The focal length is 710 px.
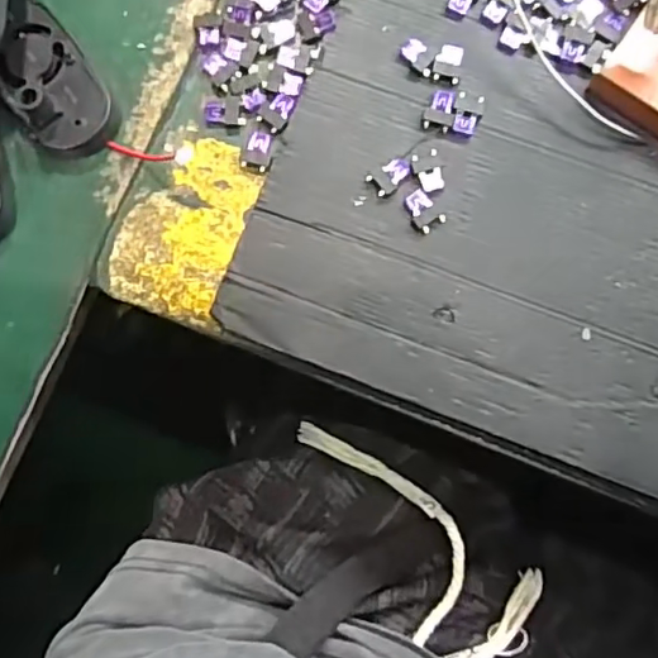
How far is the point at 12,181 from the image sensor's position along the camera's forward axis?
37.5 centimetres

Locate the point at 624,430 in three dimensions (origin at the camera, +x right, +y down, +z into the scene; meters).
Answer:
(0.143, 0.048, 0.348)

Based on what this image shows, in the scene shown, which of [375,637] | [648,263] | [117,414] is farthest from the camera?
[117,414]

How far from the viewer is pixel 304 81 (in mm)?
366

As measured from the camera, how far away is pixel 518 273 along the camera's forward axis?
358 millimetres

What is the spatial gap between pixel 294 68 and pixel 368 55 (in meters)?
0.041

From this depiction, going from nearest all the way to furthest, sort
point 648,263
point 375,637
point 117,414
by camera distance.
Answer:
point 648,263, point 375,637, point 117,414

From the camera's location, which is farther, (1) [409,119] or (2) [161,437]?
(2) [161,437]

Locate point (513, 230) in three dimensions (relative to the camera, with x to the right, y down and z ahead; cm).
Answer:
(9.5, -5.1, 35.8)

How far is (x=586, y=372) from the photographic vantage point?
13.79 inches

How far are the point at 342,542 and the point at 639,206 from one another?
0.250 metres

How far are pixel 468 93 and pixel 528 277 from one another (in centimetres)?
10.2

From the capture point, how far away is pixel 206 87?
1.207 ft

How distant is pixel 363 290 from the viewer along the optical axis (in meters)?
0.359

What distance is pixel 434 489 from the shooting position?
43.9 cm

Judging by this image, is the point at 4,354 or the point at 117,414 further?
the point at 117,414

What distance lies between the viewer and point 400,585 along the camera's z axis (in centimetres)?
44.2

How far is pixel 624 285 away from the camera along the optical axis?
0.355 meters

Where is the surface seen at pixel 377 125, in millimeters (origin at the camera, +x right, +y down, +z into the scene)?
(26, -107, 361)

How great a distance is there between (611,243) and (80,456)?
0.996 m

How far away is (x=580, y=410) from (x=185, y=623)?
25.2 centimetres

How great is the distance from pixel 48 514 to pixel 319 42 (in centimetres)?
97.0

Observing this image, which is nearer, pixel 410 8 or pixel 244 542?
pixel 410 8
